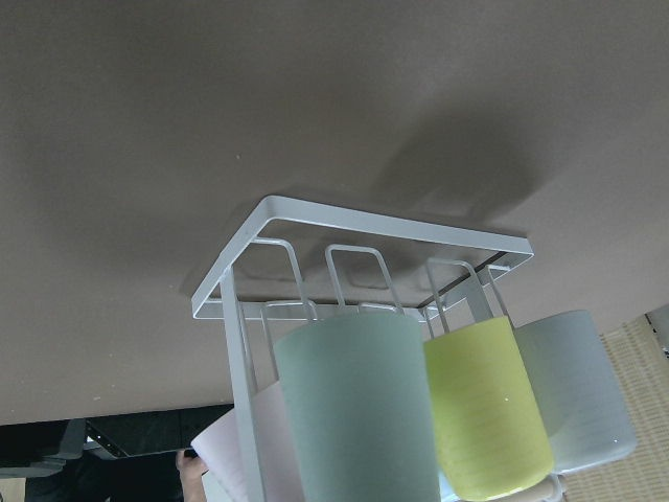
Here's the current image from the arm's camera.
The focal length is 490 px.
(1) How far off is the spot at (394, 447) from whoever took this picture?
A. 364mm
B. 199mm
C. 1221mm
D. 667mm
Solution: B
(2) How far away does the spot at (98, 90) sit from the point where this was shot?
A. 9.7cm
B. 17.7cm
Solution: B
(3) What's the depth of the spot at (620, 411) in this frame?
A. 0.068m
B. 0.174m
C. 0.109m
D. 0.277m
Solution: D
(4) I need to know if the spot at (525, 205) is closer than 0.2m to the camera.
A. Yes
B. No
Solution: B
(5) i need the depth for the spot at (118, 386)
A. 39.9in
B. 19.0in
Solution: B
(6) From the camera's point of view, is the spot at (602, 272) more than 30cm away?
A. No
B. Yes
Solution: B
